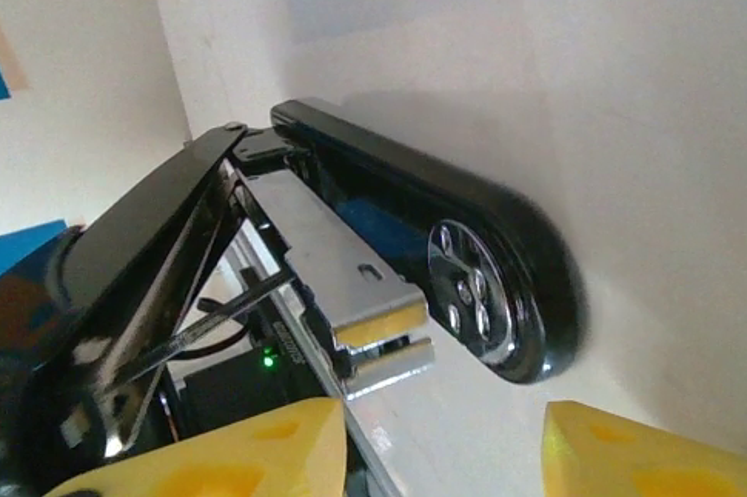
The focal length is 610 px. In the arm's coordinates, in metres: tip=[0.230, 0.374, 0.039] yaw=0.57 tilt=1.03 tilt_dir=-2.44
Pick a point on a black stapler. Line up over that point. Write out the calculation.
Black stapler: at (478, 288)
Spot straight below the gripper: (534, 382)
Gap right in the image ≈ -0.014 m
Gap up in the image ≈ 0.011 m
Image right, in the arm's axes = (cos(yaw), sin(yaw)) = (cos(0.57), sin(0.57)) = (0.842, 0.540)
Image up, in the arm's axes = (-sin(yaw), cos(yaw)) = (-0.540, 0.842)
Move = gap right · image right + gap up · image up = -0.014 · (0.842, 0.540) + 0.011 · (-0.540, 0.842) = (-0.018, 0.002) m
Target = tip + move = (0.230, 0.374) + (-0.018, 0.002) = (0.212, 0.376) m
Length of the move = √((-0.018)² + 0.002²) = 0.018 m
Lined up to begin with (within 0.02 m)? 0.018 < 0.02, so yes
